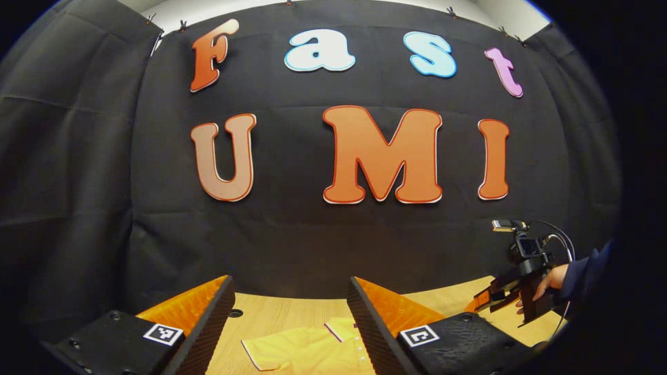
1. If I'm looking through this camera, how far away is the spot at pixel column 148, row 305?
52.1 cm
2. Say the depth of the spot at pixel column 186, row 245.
67.2 cm
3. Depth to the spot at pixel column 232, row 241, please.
70.1 cm
